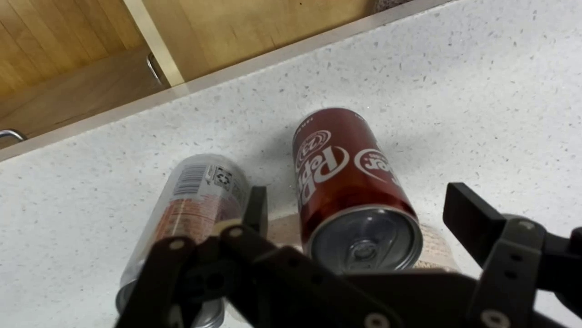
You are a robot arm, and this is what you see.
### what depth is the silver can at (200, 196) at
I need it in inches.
The depth is 7.5 in.

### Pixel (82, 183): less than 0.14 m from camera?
no

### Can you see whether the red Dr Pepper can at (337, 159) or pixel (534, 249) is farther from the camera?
It's the red Dr Pepper can at (337, 159).

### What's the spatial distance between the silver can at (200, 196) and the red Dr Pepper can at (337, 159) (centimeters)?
Roughly 8.1 cm in a straight line.

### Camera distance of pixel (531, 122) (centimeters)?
Estimated at 23.8 cm.

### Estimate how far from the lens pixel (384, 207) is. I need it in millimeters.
Around 145 mm.

